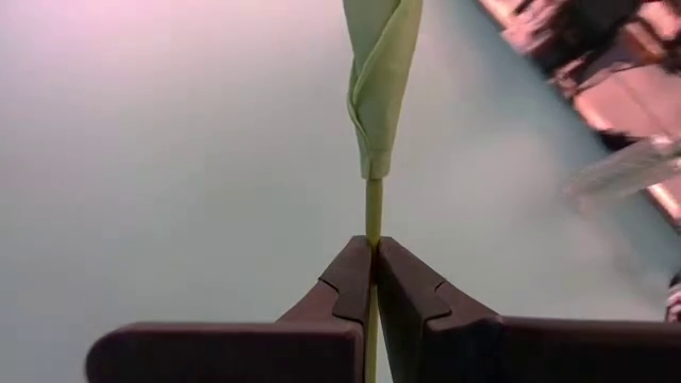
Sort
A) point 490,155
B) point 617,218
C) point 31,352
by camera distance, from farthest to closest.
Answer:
point 617,218
point 490,155
point 31,352

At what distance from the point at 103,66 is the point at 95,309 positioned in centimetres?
17.7

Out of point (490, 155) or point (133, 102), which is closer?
point (133, 102)

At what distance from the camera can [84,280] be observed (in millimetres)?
193

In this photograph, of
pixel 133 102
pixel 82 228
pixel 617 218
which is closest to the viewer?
pixel 82 228

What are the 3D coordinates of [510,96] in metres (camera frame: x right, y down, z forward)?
(0.250, -0.147, 0.512)

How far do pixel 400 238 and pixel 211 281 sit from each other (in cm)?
16.2

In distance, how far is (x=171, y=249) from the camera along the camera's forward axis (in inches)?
8.70

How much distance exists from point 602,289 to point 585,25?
0.366 m

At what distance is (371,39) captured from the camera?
0.288ft

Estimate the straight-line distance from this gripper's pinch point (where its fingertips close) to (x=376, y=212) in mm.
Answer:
16

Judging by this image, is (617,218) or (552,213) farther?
(617,218)

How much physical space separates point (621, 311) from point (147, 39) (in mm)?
576

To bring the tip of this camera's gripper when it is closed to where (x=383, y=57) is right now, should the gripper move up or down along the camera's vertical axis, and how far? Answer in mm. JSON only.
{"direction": "up", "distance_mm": 54}

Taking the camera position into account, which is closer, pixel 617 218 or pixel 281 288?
pixel 281 288

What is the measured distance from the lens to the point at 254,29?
1.125 feet

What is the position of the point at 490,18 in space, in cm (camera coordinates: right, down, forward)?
(26.3, -31.4, 60.9)

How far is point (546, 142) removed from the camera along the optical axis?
1.635 feet

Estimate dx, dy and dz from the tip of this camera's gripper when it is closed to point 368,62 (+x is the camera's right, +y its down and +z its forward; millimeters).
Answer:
(-3, -53, -20)

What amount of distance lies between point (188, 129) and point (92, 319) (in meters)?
0.143

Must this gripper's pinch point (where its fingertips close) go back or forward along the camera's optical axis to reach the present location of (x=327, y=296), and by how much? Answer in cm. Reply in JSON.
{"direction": "back", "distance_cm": 4.3}

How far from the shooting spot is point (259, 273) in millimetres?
239

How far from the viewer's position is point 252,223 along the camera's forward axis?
25.3 cm

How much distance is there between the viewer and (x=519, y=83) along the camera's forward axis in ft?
1.778

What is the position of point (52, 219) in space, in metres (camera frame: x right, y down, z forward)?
(-0.169, 0.015, 0.199)

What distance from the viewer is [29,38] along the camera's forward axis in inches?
9.43

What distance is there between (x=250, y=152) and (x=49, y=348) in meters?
0.171
